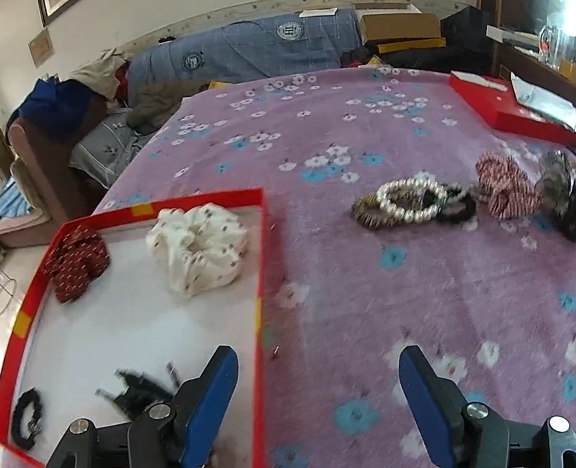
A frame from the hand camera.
pixel [214, 235] depth (from camera) = 9 inches.
the grey scrunchie near [570, 201] distance to camera = 8 inches.
the dark red scrunchie near [77, 260] range from camera = 9 inches.
viewer distance to the red-white scrunchie near [507, 187] = 9 inches.
viewer distance to the white scrunchie near [198, 250] = 9 inches.
